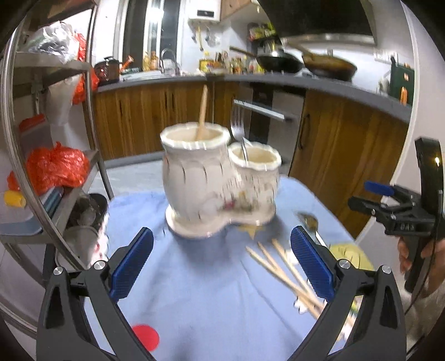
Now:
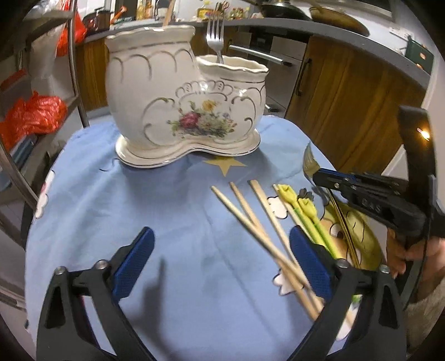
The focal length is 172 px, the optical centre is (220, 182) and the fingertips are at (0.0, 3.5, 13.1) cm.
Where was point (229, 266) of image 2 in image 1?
[264, 298]
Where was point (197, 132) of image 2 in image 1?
[233, 211]
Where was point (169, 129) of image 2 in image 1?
[215, 211]
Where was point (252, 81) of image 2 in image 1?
[270, 172]
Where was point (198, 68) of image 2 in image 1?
[234, 166]
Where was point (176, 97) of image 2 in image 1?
[222, 192]
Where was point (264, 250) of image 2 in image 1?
[285, 286]
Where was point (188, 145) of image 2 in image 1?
[225, 219]
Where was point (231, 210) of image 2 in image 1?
[260, 261]
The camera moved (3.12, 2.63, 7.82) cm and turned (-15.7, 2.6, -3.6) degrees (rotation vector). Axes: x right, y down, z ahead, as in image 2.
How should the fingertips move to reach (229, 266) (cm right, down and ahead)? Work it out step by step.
Same point in image 1: (264, 298)
Lens distortion: too large to triangulate
Estimated depth ≈ 12.9 cm
Right of the camera ≈ 0.8 cm
Down from the camera ≈ 6.9 cm
From the fingertips = (right, down, depth) − fingertips = (0.8, 6.9, 12.9) − (0.0, 3.5, 13.1) = (0.8, 3.4, -0.2) cm
Between the fingers? no
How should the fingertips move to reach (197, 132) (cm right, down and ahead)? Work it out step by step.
Same point in image 1: (233, 211)
Lens distortion: too large to triangulate
Estimated depth ≈ 17.7 cm
Right of the camera ≈ -2.5 cm
Down from the camera ≈ -5.3 cm
From the fingertips = (right, down, depth) − fingertips = (-2.5, -5.3, 17.7) − (0.0, 3.5, 13.1) = (-2.5, -8.8, 4.6) cm
Between the fingers? no
